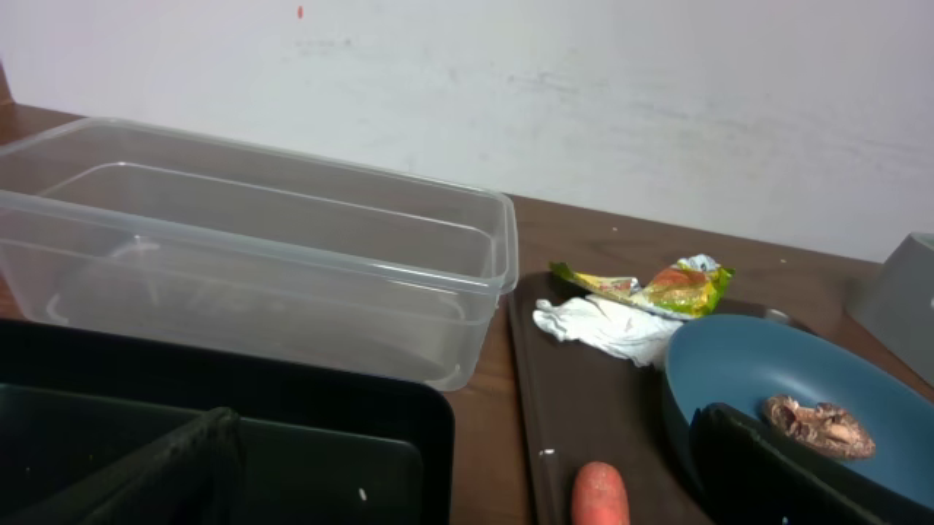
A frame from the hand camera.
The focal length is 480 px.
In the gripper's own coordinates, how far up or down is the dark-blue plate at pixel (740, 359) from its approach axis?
15.7 cm down
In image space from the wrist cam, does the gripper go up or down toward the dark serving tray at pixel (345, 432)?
Down
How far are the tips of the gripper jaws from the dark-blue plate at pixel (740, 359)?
34.7 cm
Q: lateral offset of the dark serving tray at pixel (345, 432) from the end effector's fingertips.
7.2 cm left
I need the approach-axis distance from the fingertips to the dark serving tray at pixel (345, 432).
13.1 cm
